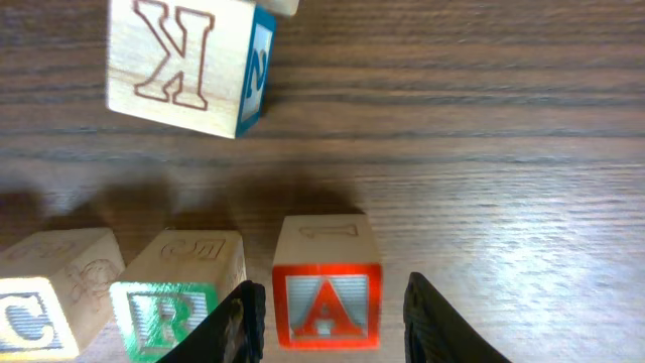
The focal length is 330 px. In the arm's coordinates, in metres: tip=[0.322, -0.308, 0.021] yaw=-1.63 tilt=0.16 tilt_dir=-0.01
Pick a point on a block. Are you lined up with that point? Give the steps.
Block: pixel (328, 280)
Going straight down, the gripper lands at: (319, 297)
Gap right in the picture ≈ 0.002 m
Gap up in the picture ≈ 0.007 m
Picture right, in the arm's axes = (cos(yaw), sin(yaw)) = (cos(-1.63), sin(-1.63)) = (-0.059, -0.998)
Picture up, in the arm's axes = (-sin(yaw), cos(yaw)) = (0.998, -0.059)
Move = gap right · picture right + gap up · picture up = 0.002 · (-0.059, -0.998) + 0.007 · (0.998, -0.059) = (0.007, -0.002) m
New position = tip + move = (0.322, -0.308) + (0.007, -0.002) = (0.329, -0.310) m
Length of the move = √(0.007² + (-0.002)²) = 0.007 m
Lined up (within 0.02 m)? 0.007 < 0.02, so yes
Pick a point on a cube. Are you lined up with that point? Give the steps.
Cube: pixel (179, 277)
Going straight down, the gripper lands at: (319, 297)
Gap right in the picture ≈ -0.040 m
Gap up in the picture ≈ 0.007 m
Picture right, in the arm's axes = (cos(yaw), sin(yaw)) = (cos(-1.63), sin(-1.63)) = (-0.059, -0.998)
Picture up, in the arm's axes = (-sin(yaw), cos(yaw)) = (0.998, -0.059)
Move = gap right · picture right + gap up · picture up = -0.040 · (-0.059, -0.998) + 0.007 · (0.998, -0.059) = (0.009, 0.040) m
New position = tip + move = (0.322, -0.308) + (0.009, 0.040) = (0.331, -0.268) m
Length of the move = √(0.009² + 0.040²) = 0.041 m
Lined up (within 0.02 m)? 0.041 ≥ 0.02, so no
